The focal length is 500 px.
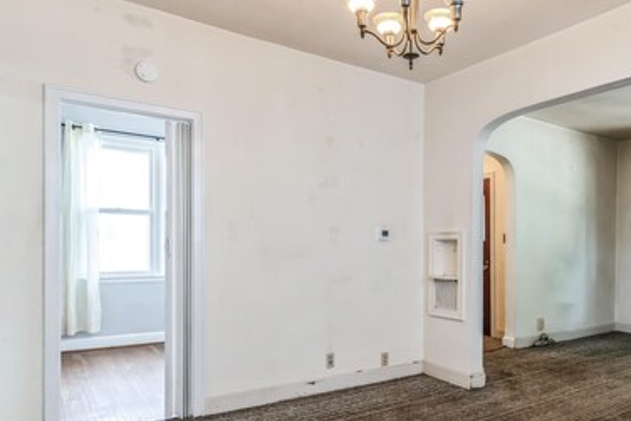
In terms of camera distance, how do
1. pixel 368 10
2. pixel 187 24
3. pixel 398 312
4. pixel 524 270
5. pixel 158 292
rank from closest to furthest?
1. pixel 368 10
2. pixel 187 24
3. pixel 398 312
4. pixel 524 270
5. pixel 158 292

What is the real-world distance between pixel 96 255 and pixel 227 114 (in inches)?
140

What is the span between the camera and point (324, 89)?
13.9 ft

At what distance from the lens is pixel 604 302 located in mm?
6281

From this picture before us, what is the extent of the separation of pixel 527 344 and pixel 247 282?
3.59m

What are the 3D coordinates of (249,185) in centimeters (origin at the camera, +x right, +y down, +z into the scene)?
(-47, -17, 387)

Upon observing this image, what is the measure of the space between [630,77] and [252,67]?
8.60ft

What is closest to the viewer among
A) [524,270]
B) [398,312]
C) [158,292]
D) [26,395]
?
[26,395]

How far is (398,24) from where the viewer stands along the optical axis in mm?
2336

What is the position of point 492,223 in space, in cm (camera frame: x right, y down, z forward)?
(236, 18, 634)

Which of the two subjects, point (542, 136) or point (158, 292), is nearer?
point (542, 136)

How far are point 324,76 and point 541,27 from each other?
1715mm

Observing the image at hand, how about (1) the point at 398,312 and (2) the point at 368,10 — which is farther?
(1) the point at 398,312

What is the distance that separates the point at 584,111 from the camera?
203 inches

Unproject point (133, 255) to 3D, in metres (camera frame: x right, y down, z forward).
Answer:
(-2.32, 0.62, 6.95)

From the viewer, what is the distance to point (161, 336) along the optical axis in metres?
6.96

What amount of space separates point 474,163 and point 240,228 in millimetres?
2001

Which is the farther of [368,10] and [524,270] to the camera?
[524,270]

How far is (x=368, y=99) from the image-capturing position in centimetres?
444

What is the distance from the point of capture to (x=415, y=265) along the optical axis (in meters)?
4.57

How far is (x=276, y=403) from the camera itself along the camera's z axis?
379 cm

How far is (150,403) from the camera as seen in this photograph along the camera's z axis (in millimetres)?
4062

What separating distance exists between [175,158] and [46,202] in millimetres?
841
